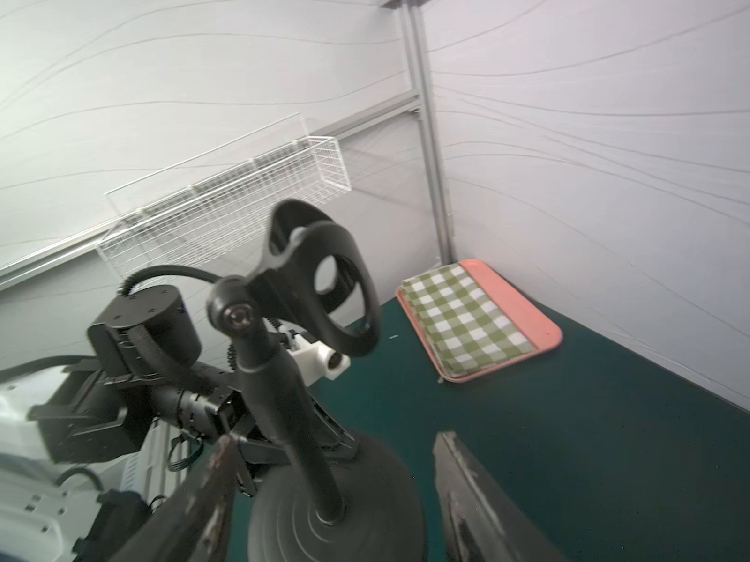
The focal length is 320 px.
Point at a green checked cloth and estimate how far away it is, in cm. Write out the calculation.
Location: (475, 338)
Edge pixels: (426, 337), (493, 303)
Apparent size = √((493 - 426)² + (337 - 303)²) = 75 px
Physical size ≈ 15.4 cm
Depth = focal length × physical size / apparent size = 320 × 15.4 / 75 = 65.7 cm
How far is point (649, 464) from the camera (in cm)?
38.4
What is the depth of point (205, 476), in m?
0.079
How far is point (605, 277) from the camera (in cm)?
49.1
